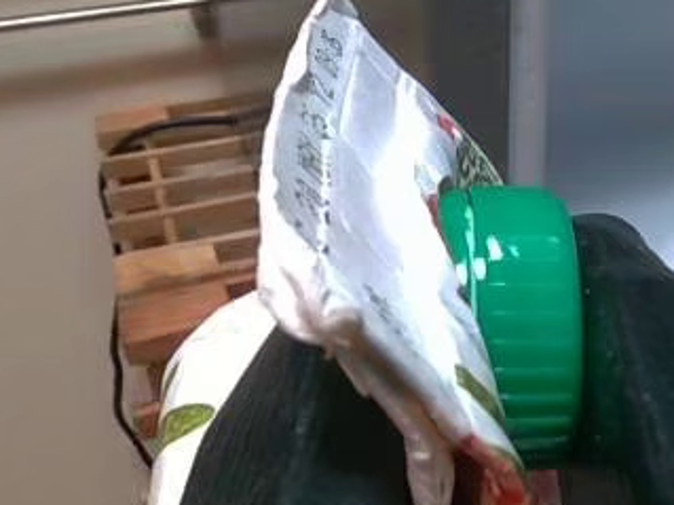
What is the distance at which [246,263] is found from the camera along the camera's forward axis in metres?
0.43

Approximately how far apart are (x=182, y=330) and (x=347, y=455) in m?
0.33

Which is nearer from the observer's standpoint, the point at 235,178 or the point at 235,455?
the point at 235,455

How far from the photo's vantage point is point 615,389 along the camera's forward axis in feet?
0.21

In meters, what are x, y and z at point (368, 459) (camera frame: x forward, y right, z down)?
(0.063, 0.002, 0.015)

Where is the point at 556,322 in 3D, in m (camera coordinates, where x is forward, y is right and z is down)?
(0.071, 0.018, 0.006)

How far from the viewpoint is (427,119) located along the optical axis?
3.64 inches

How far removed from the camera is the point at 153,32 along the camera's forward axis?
2.015ft

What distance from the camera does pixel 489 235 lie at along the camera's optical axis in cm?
7.6

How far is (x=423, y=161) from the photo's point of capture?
0.09 m

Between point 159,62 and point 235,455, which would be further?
point 159,62

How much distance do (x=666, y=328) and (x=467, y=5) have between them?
140 millimetres

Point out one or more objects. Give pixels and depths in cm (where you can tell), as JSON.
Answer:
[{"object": "green screw cap", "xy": [522, 322], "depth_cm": 7.2}, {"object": "small white printed carton", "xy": [370, 227]}]

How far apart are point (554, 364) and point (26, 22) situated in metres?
0.58

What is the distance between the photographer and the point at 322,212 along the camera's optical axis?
68 millimetres

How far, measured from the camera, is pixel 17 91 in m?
0.61

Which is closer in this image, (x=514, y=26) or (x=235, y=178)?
(x=514, y=26)
